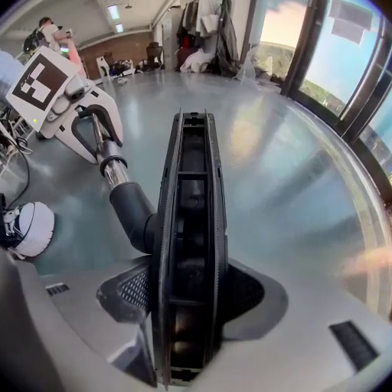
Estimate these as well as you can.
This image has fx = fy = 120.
At what distance from the camera does the spot at pixel (289, 177) appear? (in meters)
0.219 metres
At what distance from the camera does the spot at pixel (277, 233) appear? (in meters)
0.158 metres
At what distance from the camera does the spot at pixel (293, 253) appear? (in meters)
0.147 metres
At what distance from the camera does the spot at pixel (248, 149) appear? (in meters)
0.251 metres
At what distance from the camera does the spot at pixel (291, 259) appear? (in meters)
0.143 metres
At what distance from the camera does the spot at pixel (249, 142) appear? (in meters)
0.268 metres
